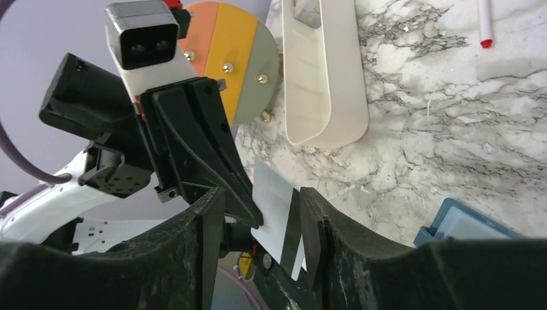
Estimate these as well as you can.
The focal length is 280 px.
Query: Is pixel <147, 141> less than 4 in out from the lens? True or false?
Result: False
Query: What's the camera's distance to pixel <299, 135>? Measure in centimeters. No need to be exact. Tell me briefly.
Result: The range from the camera to pixel <299, 135> is 44 cm.
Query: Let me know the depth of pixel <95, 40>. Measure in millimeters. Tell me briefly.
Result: The distance from the camera to pixel <95, 40> is 623 mm.
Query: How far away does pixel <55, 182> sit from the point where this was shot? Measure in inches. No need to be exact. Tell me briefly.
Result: The depth of pixel <55, 182> is 13 in.
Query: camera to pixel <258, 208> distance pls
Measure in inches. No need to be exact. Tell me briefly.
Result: Pixel <258, 208> appears at a camera distance of 8 in.
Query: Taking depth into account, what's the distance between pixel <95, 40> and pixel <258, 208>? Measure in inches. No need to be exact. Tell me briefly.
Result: The estimated distance from pixel <258, 208> to pixel <95, 40> is 25 in.
